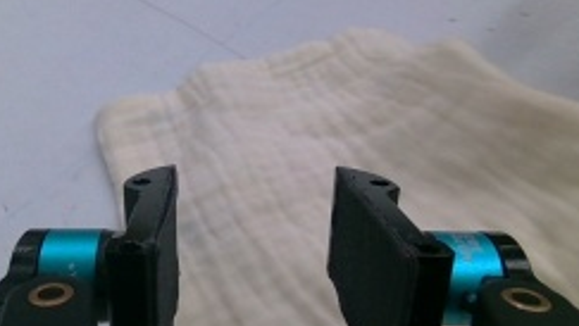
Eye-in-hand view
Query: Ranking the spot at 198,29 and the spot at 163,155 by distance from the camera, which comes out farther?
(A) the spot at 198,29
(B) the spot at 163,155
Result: A
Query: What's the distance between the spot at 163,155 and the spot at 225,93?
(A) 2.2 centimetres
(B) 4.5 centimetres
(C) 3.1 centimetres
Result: B
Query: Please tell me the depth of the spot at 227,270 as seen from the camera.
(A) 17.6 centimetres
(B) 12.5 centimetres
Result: A
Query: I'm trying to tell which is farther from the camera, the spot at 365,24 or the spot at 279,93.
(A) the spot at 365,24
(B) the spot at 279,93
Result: A
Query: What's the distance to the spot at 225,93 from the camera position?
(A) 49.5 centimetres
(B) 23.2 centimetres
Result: B
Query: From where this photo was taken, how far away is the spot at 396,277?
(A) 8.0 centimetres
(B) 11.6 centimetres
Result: A
